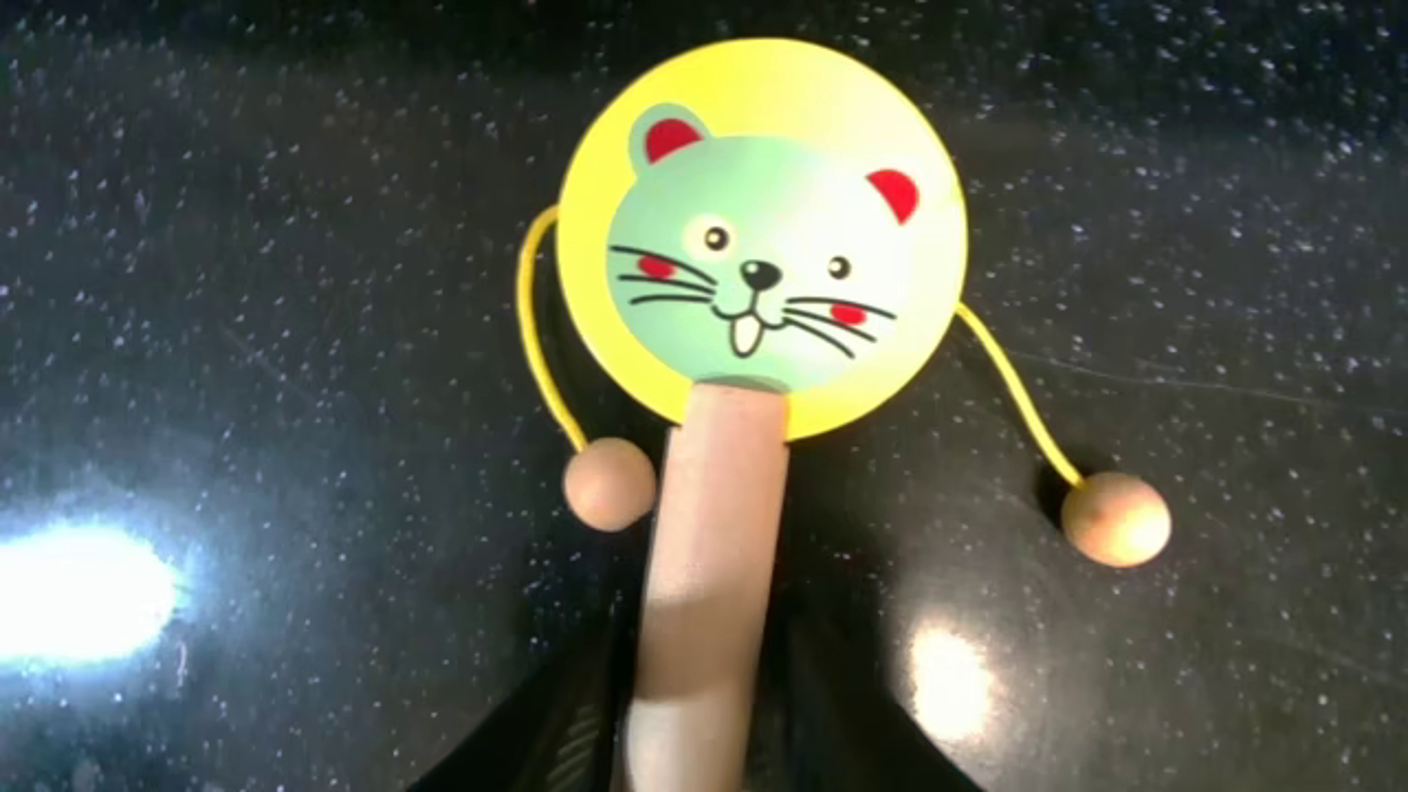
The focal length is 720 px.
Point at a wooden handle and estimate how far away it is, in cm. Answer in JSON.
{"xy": [727, 458], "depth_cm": 8.1}
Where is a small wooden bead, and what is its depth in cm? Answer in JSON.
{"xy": [1116, 520], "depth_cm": 8.8}
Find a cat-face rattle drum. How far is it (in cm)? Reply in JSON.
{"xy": [760, 210], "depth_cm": 8.1}
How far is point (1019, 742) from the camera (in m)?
0.099
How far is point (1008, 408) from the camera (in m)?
0.097
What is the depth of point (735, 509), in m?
0.082
